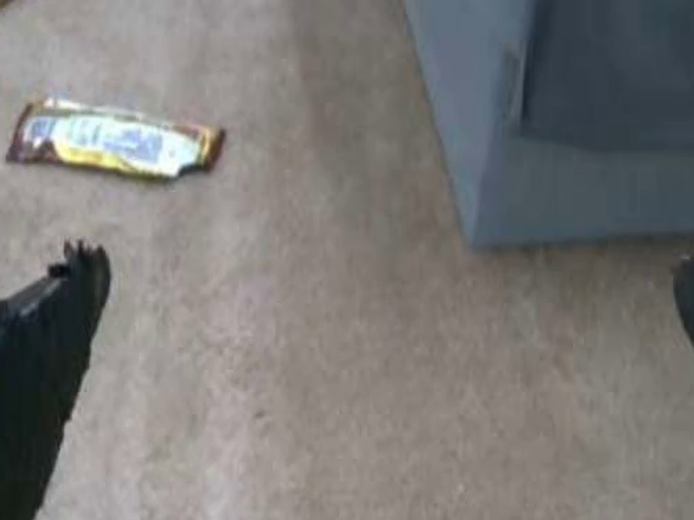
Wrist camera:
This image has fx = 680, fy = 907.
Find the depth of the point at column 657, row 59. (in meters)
Roughly 0.435 meters
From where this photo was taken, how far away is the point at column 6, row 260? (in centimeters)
Roughly 59.7 centimeters
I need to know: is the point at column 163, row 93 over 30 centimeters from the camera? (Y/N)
Y
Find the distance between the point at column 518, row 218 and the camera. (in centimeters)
Roughly 58.7 centimeters
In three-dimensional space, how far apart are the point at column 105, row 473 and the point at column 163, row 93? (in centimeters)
Roughly 35.1 centimeters
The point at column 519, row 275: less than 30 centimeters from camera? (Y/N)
N
